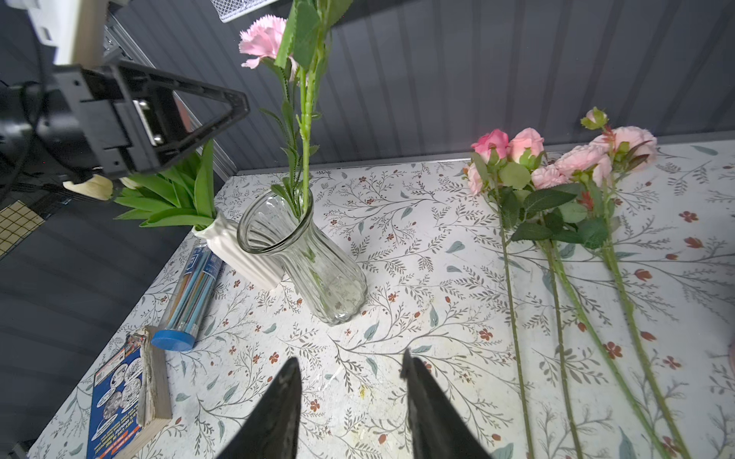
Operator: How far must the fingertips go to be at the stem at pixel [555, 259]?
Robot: 38.1 cm
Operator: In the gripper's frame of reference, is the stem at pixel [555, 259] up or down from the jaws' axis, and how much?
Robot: down by 11.1 cm
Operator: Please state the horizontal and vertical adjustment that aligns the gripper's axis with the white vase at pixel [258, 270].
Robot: left by 18.0 cm / down by 19.0 cm
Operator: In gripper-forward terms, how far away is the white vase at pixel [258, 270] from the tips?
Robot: 32.1 cm
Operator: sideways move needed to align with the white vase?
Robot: left by 18.0 cm
